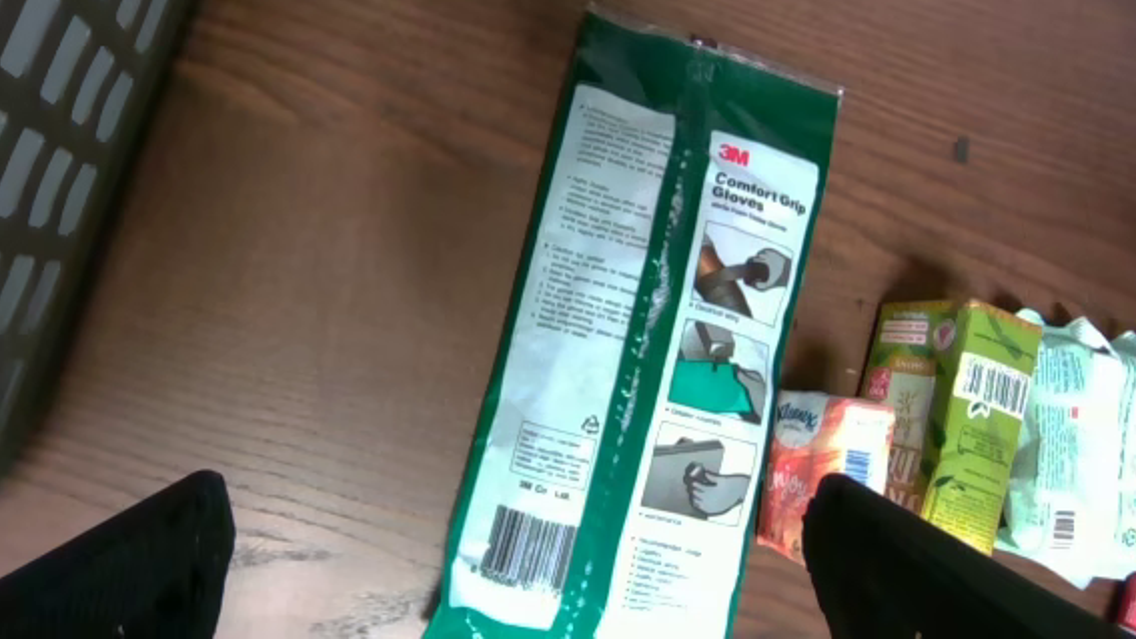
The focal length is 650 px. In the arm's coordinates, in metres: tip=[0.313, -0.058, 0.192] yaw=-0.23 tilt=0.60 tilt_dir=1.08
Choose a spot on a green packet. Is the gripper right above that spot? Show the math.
Green packet: pixel (604, 509)
Going straight down, the gripper lands at: (432, 405)
Error right in the image ≈ 0.074 m
Error up in the image ≈ -0.044 m
Image right, in the arm's axes = (cos(yaw), sin(yaw)) = (cos(-0.23), sin(-0.23)) = (0.974, -0.228)
Image up, in the arm's axes = (-sin(yaw), cos(yaw)) = (0.228, 0.974)
Move = error right * image right + error up * image up = 0.074 * (0.974, -0.228) + (-0.044) * (0.228, 0.974) = (0.062, -0.060) m
Goal = tip + move = (0.313, -0.058) + (0.062, -0.060) = (0.375, -0.118) m
Distance to move = sqrt(0.062^2 + (-0.060)^2) = 0.086 m
Lined up (within 0.02 m)? 0.086 >= 0.02, so no
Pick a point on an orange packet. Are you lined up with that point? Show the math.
Orange packet: pixel (832, 431)
Going straight down, the gripper lands at: (432, 405)
Error right in the image ≈ 0.164 m
Error up in the image ≈ -0.009 m
Image right, in the arm's axes = (cos(yaw), sin(yaw)) = (cos(-0.23), sin(-0.23)) = (0.974, -0.228)
Image up, in the arm's axes = (-sin(yaw), cos(yaw)) = (0.228, 0.974)
Move = error right * image right + error up * image up = 0.164 * (0.974, -0.228) + (-0.009) * (0.228, 0.974) = (0.158, -0.046) m
Goal = tip + move = (0.313, -0.058) + (0.158, -0.046) = (0.471, -0.104) m
Distance to move = sqrt(0.158^2 + (-0.046)^2) = 0.165 m
Lined up (within 0.02 m)? 0.165 >= 0.02, so no
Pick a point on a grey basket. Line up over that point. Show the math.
Grey basket: pixel (31, 7)
Going straight down, the gripper lands at: (432, 405)
Error right in the image ≈ -0.113 m
Error up in the image ≈ 0.111 m
Image right, in the arm's axes = (cos(yaw), sin(yaw)) = (cos(-0.23), sin(-0.23)) = (0.974, -0.228)
Image up, in the arm's axes = (-sin(yaw), cos(yaw)) = (0.228, 0.974)
Move = error right * image right + error up * image up = -0.113 * (0.974, -0.228) + 0.111 * (0.228, 0.974) = (-0.085, 0.134) m
Goal = tip + move = (0.313, -0.058) + (-0.085, 0.134) = (0.228, 0.076) m
Distance to move = sqrt((-0.085)^2 + 0.134^2) = 0.159 m
Lined up already (within 0.02 m)? 0.159 >= 0.02, so no
